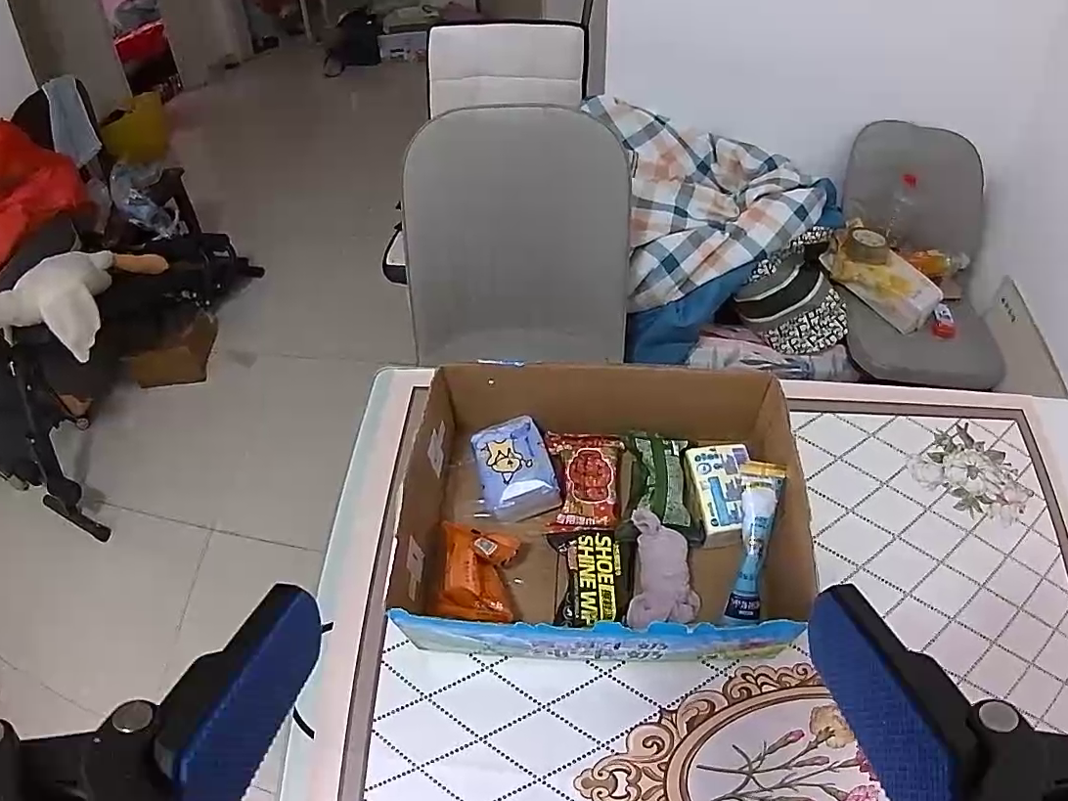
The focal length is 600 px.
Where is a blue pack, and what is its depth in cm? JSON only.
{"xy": [515, 467], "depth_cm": 58.7}
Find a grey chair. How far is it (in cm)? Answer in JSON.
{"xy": [513, 233], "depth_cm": 98.4}
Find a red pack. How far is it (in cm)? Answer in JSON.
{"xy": [587, 477], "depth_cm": 58.7}
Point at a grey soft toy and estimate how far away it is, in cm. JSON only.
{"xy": [662, 570], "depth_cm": 51.3}
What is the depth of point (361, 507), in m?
0.60
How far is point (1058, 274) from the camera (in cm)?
90.6
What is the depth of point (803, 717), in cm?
46.6
